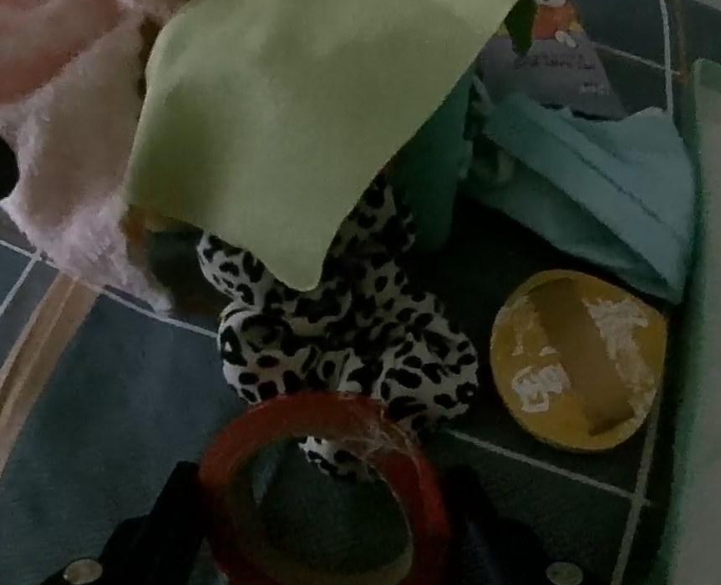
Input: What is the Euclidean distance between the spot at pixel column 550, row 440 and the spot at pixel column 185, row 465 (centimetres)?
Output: around 9 cm
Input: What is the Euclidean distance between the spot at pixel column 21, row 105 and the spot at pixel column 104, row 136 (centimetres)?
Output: around 3 cm
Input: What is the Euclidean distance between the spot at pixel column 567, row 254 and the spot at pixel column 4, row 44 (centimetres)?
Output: around 19 cm
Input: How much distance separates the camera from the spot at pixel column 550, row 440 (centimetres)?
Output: around 12 cm
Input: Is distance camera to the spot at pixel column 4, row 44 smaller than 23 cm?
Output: yes
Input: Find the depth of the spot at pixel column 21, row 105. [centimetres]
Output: around 13 cm
